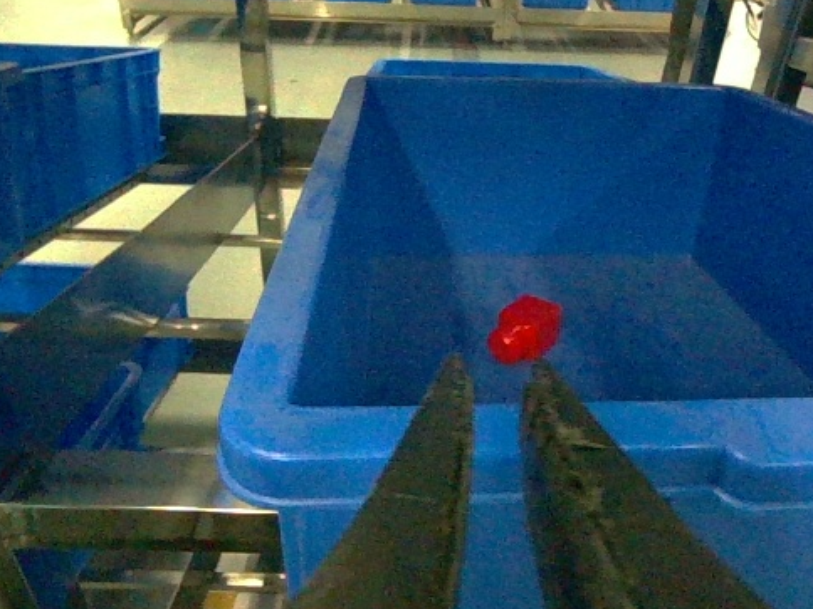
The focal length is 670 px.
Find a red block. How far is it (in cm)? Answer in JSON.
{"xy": [526, 329], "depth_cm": 48.7}
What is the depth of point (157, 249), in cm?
61.6
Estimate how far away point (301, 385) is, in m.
0.187
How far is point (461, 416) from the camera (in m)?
0.082
